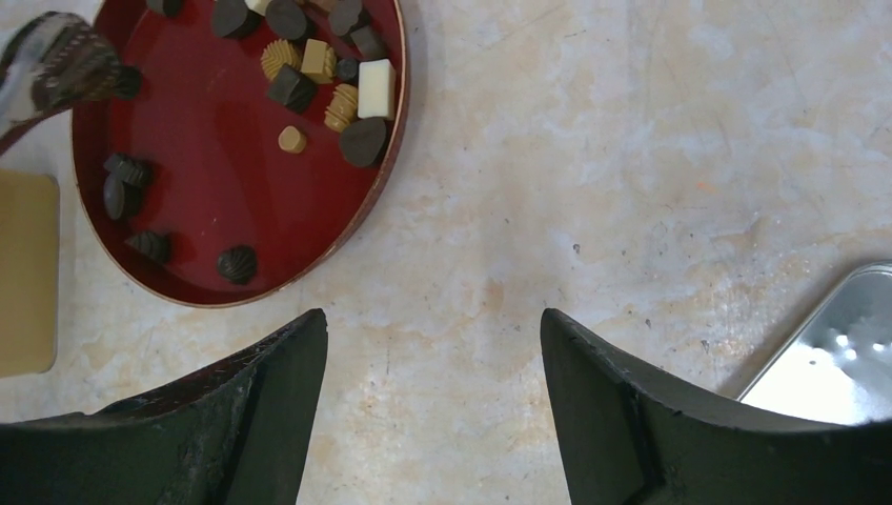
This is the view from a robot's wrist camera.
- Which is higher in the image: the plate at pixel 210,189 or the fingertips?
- The plate at pixel 210,189.
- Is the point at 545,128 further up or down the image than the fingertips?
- Up.
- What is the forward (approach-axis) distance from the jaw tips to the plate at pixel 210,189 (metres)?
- Around 0.186 metres.
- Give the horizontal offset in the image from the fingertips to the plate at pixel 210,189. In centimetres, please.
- 17.8 centimetres left.
